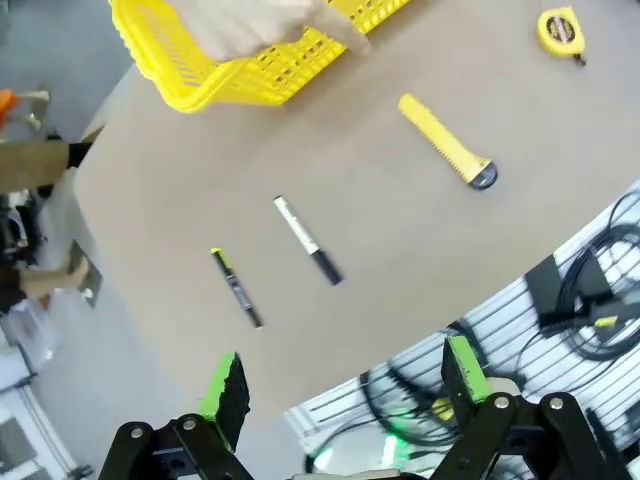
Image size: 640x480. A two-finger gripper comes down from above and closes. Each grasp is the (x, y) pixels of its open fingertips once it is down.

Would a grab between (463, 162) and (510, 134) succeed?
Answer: No

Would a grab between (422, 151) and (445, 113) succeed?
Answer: Yes

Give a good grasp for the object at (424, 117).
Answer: [[433, 159], [458, 128]]

